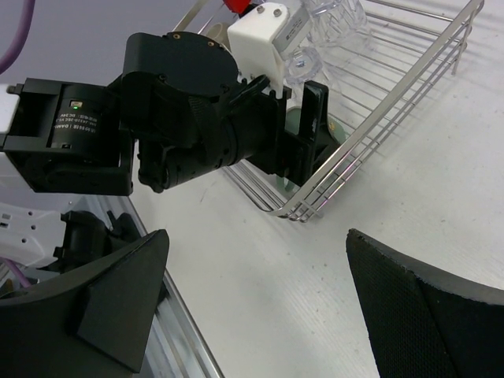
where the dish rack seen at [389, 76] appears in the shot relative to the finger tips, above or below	above
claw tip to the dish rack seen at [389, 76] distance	35 centimeters
